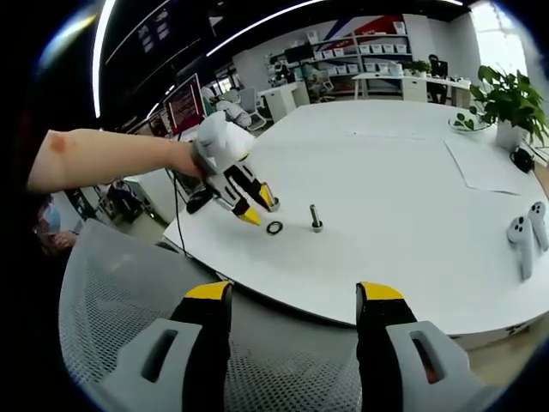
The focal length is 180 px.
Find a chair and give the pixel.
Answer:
(120, 284)

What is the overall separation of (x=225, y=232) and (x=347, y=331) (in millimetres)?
340

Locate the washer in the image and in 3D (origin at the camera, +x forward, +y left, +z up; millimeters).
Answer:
(274, 227), at (378, 25, -47)

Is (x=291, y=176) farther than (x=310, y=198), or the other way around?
(x=291, y=176)

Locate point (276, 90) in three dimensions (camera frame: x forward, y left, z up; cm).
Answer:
(325.9, 21.2, 241.3)

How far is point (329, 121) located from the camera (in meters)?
0.77

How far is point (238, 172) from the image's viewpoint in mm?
314

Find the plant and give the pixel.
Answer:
(513,98)

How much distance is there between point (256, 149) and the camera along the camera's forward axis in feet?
2.47

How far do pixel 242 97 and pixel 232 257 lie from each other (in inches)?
111.23

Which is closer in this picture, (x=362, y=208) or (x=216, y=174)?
(x=216, y=174)

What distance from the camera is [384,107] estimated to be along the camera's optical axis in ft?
2.50

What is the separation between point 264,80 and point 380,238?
597.9cm

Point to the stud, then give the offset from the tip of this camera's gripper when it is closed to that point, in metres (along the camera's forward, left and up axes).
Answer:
(316,219), offset (0.194, -0.041, 0.030)

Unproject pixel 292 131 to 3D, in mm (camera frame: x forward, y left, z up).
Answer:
(796, -25, 343)

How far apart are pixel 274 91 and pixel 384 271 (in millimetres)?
3978

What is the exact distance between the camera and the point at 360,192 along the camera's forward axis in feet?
1.23

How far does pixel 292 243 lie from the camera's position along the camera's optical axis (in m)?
0.33

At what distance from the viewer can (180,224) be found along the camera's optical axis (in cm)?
51.2

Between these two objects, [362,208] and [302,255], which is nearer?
[302,255]

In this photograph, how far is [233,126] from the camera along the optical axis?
0.724 ft
